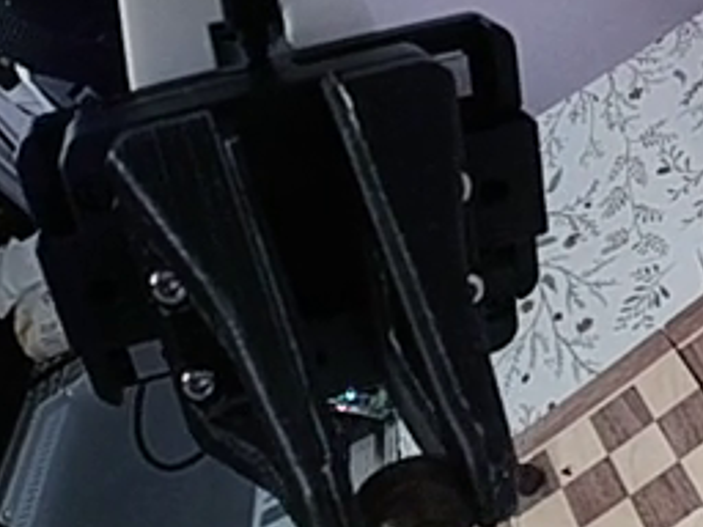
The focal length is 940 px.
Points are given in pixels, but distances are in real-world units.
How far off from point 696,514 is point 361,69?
32.6 centimetres

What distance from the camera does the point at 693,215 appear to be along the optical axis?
56.5 centimetres

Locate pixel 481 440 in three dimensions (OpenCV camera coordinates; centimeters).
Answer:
(1.7, 2.3, 11.7)

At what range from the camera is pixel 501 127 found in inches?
7.24

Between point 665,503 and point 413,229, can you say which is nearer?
point 413,229

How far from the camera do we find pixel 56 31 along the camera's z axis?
0.734ft

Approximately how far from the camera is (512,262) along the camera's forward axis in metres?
0.20

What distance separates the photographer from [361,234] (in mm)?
150

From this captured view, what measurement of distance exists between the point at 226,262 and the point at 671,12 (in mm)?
737

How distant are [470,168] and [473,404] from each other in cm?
7.8

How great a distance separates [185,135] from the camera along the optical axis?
0.15 meters

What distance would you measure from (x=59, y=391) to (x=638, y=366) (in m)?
0.79

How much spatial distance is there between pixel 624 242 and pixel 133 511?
1.545 ft

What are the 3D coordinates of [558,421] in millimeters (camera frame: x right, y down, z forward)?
(113, 87, 501)

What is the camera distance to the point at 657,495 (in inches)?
16.74

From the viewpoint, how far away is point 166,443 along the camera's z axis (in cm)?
82.6

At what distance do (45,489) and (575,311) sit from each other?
60.8 cm

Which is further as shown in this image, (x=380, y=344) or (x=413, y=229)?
(x=380, y=344)

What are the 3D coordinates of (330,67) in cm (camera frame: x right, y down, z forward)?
(-0.4, -3.6, 16.7)

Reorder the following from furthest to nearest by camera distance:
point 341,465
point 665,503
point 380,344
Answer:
point 665,503 > point 380,344 > point 341,465

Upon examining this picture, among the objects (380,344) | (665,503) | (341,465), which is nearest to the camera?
(341,465)

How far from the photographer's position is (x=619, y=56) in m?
0.80

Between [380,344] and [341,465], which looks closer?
[341,465]
